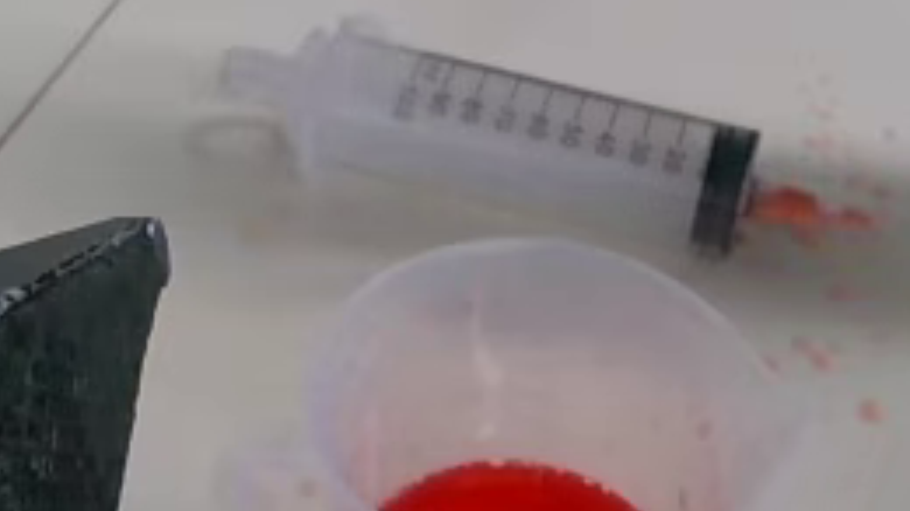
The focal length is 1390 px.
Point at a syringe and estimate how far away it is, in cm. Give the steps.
Position in the image: (365, 106)
Edges: (474, 194), (498, 71)
Span in pixels = √((498 − 474)² + (194 − 71)²) = 125 px
Actual span ≈ 3.6 cm
Distance = focal length × actual span ÷ span in pixels = 1390 × 3.6 ÷ 125 = 40.0 cm
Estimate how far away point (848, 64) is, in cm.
48.5
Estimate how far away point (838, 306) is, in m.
0.380
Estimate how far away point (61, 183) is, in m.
0.397
